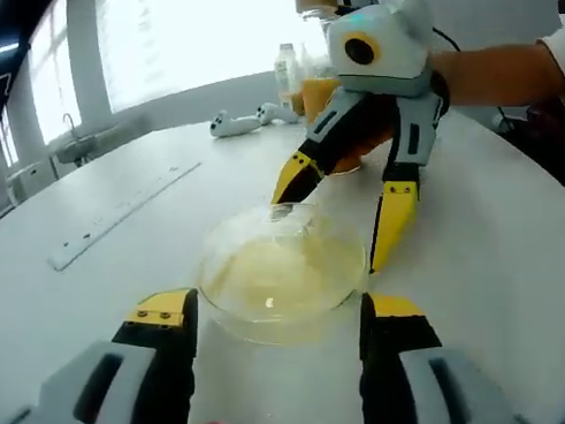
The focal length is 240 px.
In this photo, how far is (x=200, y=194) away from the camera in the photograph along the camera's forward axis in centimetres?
29.0

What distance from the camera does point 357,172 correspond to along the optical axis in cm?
27.9

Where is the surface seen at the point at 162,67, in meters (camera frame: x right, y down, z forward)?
(-0.771, -0.917, 1.232)

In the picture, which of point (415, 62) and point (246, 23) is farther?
point (246, 23)

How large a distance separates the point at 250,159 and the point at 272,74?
37.58 inches

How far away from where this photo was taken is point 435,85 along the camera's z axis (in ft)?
0.543

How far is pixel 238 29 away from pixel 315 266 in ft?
4.392

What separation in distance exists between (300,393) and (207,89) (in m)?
1.457

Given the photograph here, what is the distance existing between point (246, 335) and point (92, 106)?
2448mm

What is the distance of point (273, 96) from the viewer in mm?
1161

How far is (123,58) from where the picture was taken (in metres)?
1.251

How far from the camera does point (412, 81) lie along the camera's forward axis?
0.137 meters

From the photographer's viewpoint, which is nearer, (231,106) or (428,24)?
(428,24)

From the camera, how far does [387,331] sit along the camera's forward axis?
0.259ft

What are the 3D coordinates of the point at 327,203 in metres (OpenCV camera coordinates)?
(0.043, -0.008, 0.232)

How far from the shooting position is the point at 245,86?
1171 millimetres

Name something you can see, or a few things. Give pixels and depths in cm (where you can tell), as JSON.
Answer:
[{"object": "worktop", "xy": [104, 269], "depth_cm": 18.2}, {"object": "dish", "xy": [282, 274]}]
